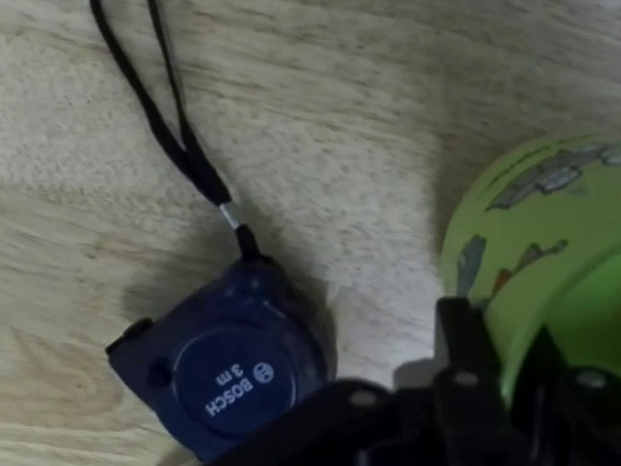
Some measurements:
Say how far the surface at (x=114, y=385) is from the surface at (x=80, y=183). about 3.0 inches
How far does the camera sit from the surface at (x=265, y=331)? about 9.0 inches
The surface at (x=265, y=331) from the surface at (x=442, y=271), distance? about 2.3 inches
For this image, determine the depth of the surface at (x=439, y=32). about 9.1 inches
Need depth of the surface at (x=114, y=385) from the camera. about 10.9 inches
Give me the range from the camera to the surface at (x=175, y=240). about 10.2 inches
